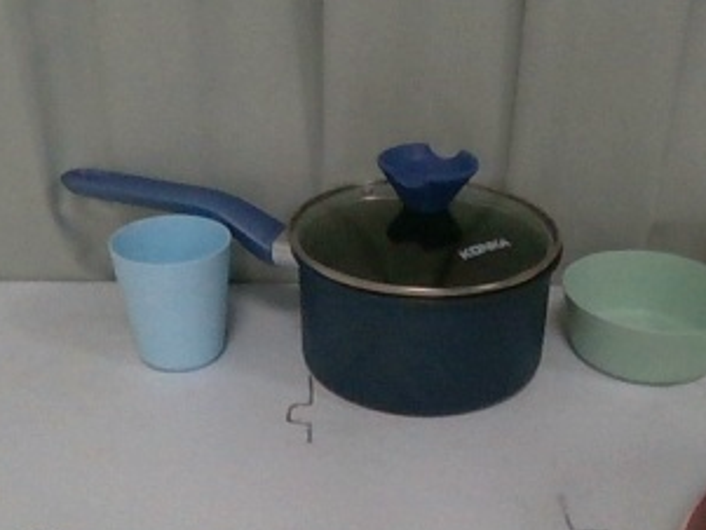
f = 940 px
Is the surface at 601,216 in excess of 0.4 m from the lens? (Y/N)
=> Y
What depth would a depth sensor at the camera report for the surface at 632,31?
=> About 0.602 m
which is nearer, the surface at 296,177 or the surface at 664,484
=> The surface at 664,484
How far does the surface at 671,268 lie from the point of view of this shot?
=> About 0.656 m
